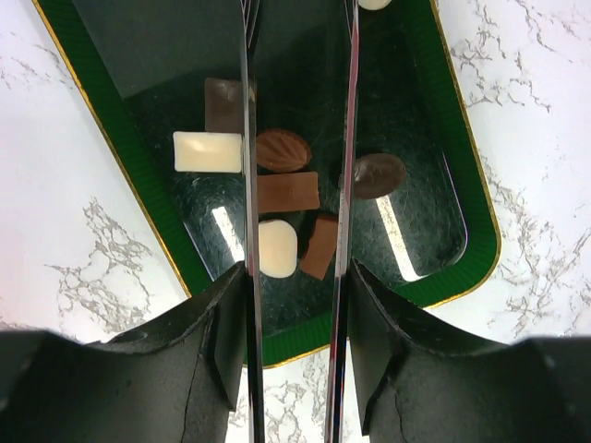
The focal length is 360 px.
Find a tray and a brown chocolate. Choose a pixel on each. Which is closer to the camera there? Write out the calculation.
Tray: at (428, 239), depth ~ 22.9 cm
Brown chocolate: at (283, 193), depth ~ 20.1 cm
Depths: 20.1 < 22.9
Answer: brown chocolate
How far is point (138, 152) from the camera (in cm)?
20.4
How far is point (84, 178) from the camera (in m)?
0.22
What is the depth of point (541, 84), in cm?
21.2
